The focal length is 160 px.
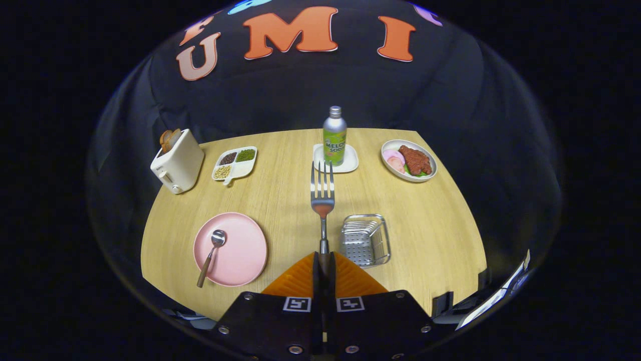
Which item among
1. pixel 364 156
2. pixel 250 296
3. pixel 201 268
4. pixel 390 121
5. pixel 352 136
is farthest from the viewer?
pixel 390 121

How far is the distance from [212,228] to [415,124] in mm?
977

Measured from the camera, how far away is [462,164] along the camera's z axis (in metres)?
0.659

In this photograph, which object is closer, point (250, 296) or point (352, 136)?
point (250, 296)

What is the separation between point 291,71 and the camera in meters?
0.474

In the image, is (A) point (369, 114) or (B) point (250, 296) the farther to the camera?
(A) point (369, 114)

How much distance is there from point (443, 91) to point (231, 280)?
107.1 cm

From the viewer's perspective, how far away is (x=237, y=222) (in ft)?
1.183

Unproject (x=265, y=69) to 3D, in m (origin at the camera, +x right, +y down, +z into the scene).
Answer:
(-0.233, -0.532, 0.449)

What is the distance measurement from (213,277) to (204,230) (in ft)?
0.453

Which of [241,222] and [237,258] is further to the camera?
[241,222]

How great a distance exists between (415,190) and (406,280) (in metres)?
0.287

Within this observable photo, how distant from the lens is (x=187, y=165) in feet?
1.340

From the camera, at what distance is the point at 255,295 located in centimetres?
6.2

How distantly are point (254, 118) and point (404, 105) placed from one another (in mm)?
716

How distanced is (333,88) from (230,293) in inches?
33.01

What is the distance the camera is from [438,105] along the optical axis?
54.1cm

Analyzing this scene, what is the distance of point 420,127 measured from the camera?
706 millimetres

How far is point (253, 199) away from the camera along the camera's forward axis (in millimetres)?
425

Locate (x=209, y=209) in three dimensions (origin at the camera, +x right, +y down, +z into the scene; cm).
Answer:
(-33.9, 7.6, 39.5)

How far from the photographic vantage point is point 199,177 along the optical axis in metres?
0.481

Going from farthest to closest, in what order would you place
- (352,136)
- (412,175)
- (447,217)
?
(352,136) > (412,175) > (447,217)

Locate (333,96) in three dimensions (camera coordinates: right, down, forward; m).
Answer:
(0.039, -0.437, 0.586)
